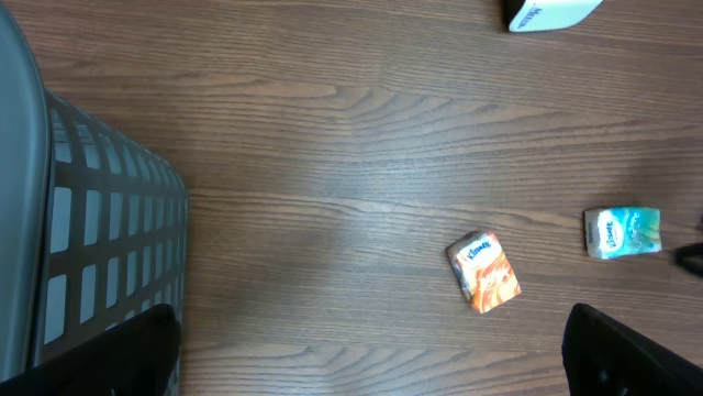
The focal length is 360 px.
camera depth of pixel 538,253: 413mm.
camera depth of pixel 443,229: 403mm.
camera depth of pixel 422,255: 400mm.
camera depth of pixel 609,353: 75mm.
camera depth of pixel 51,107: 148mm.
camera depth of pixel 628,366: 69mm.
